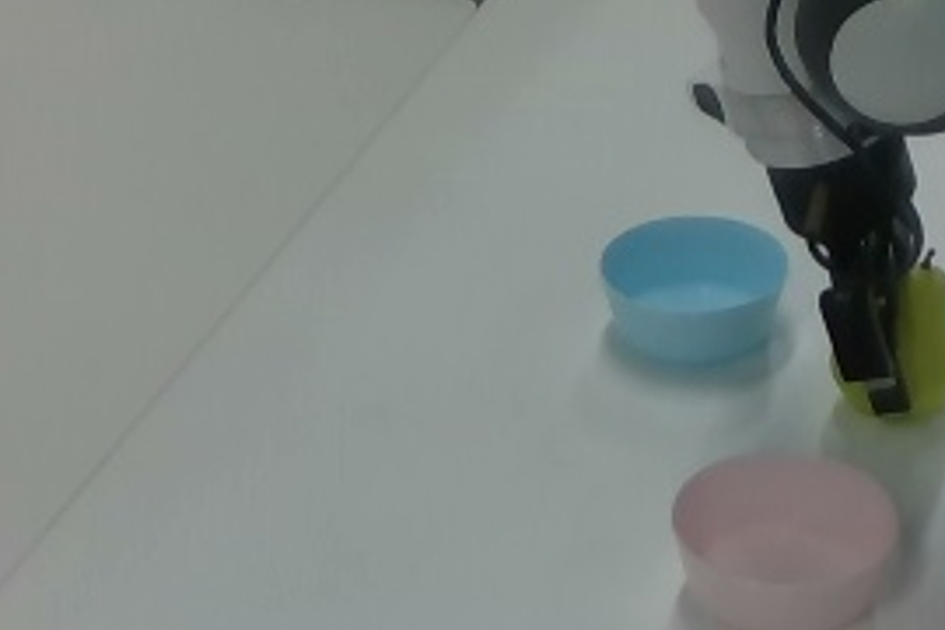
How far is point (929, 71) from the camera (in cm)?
95.4
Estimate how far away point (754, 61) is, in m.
1.086
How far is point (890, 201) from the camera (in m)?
1.139
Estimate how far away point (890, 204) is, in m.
1.140
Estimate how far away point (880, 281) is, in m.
1.168
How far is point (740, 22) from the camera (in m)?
1.069
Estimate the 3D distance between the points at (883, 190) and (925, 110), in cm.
16.4
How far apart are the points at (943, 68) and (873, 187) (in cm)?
17.9
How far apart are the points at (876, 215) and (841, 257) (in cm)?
3.1
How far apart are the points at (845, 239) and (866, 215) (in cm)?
1.8
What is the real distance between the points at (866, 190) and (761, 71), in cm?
9.3
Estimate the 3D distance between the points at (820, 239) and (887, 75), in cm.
20.2
